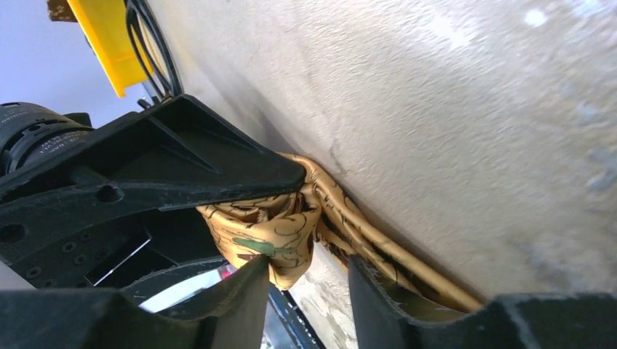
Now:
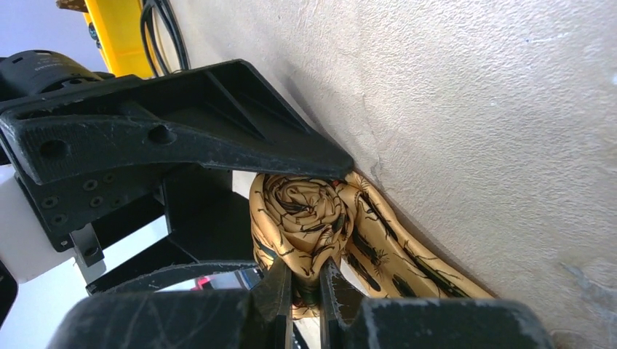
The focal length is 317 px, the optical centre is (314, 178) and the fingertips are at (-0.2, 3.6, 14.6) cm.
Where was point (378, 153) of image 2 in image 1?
[333, 134]
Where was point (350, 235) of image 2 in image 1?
[318, 221]
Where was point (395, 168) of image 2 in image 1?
[349, 148]
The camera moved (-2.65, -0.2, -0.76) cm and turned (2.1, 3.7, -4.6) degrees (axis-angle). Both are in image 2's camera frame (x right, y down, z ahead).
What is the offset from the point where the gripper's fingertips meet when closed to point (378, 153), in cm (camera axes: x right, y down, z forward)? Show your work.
Same point in image 1: (333, 134)
Lens distortion: small
Corrected for the turn = (333, 134) rotated by (-2.1, -3.7, 4.6) degrees = (315, 147)
Parallax in x = 315 - 378 = -63 px
Pixels from centre = 315 - 314 = 1 px
Depth = (focal length * move right - pixels from centre * move ahead) / parallax = (317 * (-2.65) - 1 * (-0.76)) / (-63) = (-840.05 - (-0.76)) / (-63) = -839.29 / (-63) = 13.3 cm
Right of the camera = (x - centre x) * depth / focal length = (378 - 314) * 13.3 / 317 = 2.7 cm
Down from the camera = (y - centre y) * depth / focal length = (153 - 178) * 13.3 / 317 = -1.0 cm
From the fingertips = (right, down, depth) - fingertips = (2.7, -1.0, 13.3) - (-0.2, 3.6, 14.6) = (2.9, -4.6, -1.3) cm
Would closing now pinch that exact spot? no
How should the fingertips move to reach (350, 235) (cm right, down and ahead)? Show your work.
Same point in image 1: (318, 221)
Lens distortion: small
Corrected for the turn = (318, 221) rotated by (-2.1, -3.7, 4.6) degrees = (294, 232)
Parallax in x = 294 - 350 = -56 px
Pixels from centre = 294 - 314 = -20 px
Depth = (focal length * move right - pixels from centre * move ahead) / parallax = (317 * (-2.65) - (-20) * (-0.76)) / (-56) = (-840.05 - 15.2) / (-56) = -855.25 / (-56) = 15.3 cm
Right of the camera = (x - centre x) * depth / focal length = (350 - 314) * 15.3 / 317 = 1.7 cm
Down from the camera = (y - centre y) * depth / focal length = (235 - 178) * 15.3 / 317 = 2.8 cm
From the fingertips = (right, down, depth) - fingertips = (1.7, 2.8, 15.3) - (-0.2, 3.6, 14.6) = (1.9, -0.8, 0.7) cm
Would closing now pinch that exact spot? maybe
